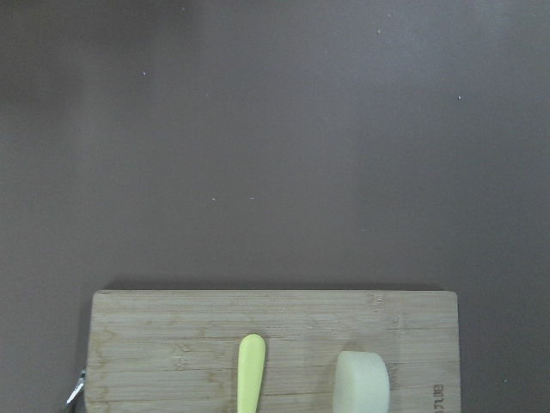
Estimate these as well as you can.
**How far off is the surface at (x=148, y=121) from whoever took this picture?
[A] 24.0 cm
[B] 36.6 cm**
B

**Tell me the distance from the viewpoint to the surface at (x=504, y=193).
[A] 10.7 cm
[B] 21.5 cm
[C] 43.3 cm
[D] 5.3 cm**
C

**Please report the distance between the lens and the surface at (x=188, y=287).
[A] 22.3 cm
[B] 35.2 cm
[C] 14.1 cm**
B

**Does the surface at (x=263, y=297) sit beyond the 80 cm mark from the camera?
[A] Yes
[B] No**
B

**The surface at (x=285, y=317) is how far from the camera?
[A] 35.0 cm
[B] 20.3 cm**
A

**How far does the surface at (x=373, y=198) lie from the point of view of this shot?
[A] 40.1 cm
[B] 20.8 cm
[C] 10.8 cm**
A

